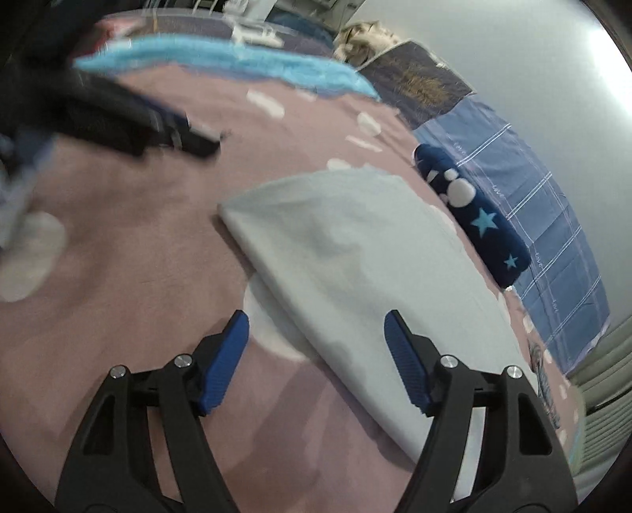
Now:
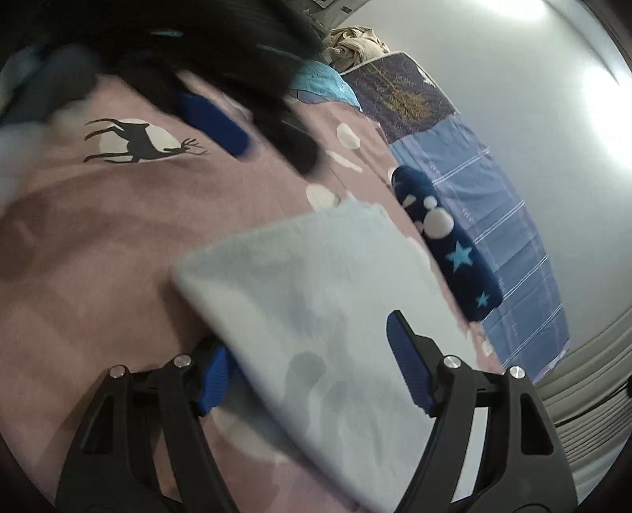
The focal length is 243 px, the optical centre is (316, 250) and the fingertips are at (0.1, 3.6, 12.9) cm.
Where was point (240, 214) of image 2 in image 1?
[271, 175]
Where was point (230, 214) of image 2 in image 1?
[262, 174]
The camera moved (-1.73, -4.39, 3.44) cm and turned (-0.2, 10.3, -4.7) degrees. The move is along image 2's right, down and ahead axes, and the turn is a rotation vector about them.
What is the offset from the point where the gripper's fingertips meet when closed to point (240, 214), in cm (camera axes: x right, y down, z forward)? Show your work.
Match in image 1: (271, 175)
Lens distortion: small
With the camera's turn undone = (271, 175) rotated by (0.2, -10.3, 4.7) degrees = (231, 165)
Shift in y = 165 - 214 = -49 px
Pixels from centre = 165 - 250 = -85 px
Depth = (focal length · move down - pixels from centre · move ahead) / shift = (243 · (-4.39) - (-85) · 3.44) / (-49) = (-1066.77 - (-292.4)) / (-49) = -774.37 / (-49) = 15.8 cm
Right of the camera ≈ -5.2 cm
Down from the camera ≈ -2.4 cm
Offset = (right, down, depth) - fingertips = (-5.2, -2.4, 15.8) - (0.1, 3.6, 12.9) = (-5.3, -6.0, 2.9) cm
Between the fingers? no
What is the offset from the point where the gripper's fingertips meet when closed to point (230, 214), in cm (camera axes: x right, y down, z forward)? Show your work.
Match in image 1: (262, 174)
Lens distortion: small
With the camera's turn undone = (262, 174) rotated by (0.2, -10.3, 4.7) degrees = (221, 162)
Shift in y = 162 - 214 = -52 px
Pixels from centre = 162 - 250 = -88 px
Depth = (focal length · move down - pixels from centre · move ahead) / shift = (243 · (-4.39) - (-88) · 3.44) / (-52) = (-1066.77 - (-302.72)) / (-52) = -764.05 / (-52) = 14.7 cm
Right of the camera ≈ -5.6 cm
Down from the camera ≈ -2.3 cm
Offset = (right, down, depth) - fingertips = (-5.6, -2.3, 14.7) - (0.1, 3.6, 12.9) = (-5.7, -5.9, 1.8) cm
Between the fingers? no
